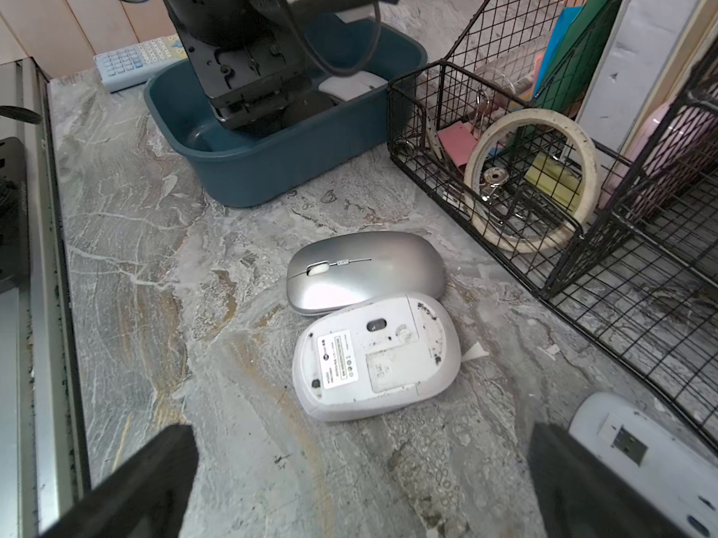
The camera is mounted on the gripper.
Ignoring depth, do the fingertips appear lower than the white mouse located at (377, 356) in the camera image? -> Yes.
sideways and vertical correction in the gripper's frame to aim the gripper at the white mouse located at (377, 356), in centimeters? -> 0.4 cm to the right, then 6.3 cm down.
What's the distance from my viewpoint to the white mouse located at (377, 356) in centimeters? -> 20.8 cm.
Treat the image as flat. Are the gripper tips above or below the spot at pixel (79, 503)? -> Above.
